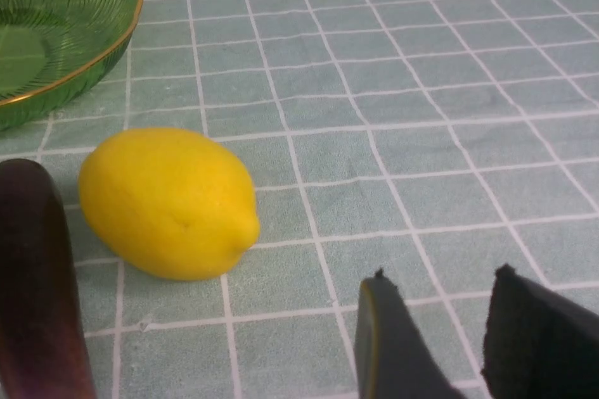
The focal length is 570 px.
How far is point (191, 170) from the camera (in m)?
0.239
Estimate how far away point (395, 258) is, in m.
0.277
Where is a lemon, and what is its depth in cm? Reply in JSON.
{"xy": [168, 206], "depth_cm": 23.2}
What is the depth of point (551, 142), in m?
0.328
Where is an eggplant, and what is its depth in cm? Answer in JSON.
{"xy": [19, 242], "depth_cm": 22.2}
